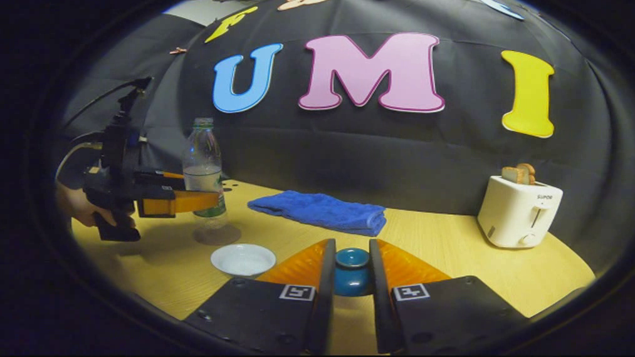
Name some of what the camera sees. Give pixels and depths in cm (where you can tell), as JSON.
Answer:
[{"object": "white shallow dish", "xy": [242, 259], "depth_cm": 22.0}, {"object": "bottle", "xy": [202, 158], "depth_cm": 26.4}, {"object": "folded blue cloth", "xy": [319, 211], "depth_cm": 45.8}, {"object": "blue teacup lid", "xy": [351, 274], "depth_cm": 10.7}, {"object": "white toaster", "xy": [518, 211]}, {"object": "wooden table", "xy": [451, 245], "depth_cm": 27.0}]

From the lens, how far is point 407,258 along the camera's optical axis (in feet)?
0.332

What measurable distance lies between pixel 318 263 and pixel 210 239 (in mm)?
289

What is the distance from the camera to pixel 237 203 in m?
0.501

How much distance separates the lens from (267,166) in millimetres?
642

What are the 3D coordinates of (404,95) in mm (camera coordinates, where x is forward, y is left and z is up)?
(383, -200, 232)

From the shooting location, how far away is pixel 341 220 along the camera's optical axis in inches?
15.54

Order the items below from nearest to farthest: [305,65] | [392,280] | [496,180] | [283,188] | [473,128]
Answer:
1. [392,280]
2. [496,180]
3. [473,128]
4. [305,65]
5. [283,188]

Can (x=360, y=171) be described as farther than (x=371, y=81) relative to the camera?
Yes

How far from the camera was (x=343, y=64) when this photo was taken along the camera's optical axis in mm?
411

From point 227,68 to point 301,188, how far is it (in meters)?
0.643

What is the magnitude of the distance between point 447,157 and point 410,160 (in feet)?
0.332

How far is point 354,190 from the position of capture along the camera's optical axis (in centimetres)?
53.6

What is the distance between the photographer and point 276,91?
52.0 cm

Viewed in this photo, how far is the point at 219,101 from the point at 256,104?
209 mm

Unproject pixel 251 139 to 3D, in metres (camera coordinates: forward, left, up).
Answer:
(0.631, 0.239, 0.152)

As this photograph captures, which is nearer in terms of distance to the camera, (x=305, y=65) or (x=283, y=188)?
(x=305, y=65)

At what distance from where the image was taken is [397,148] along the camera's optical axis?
1.452 feet
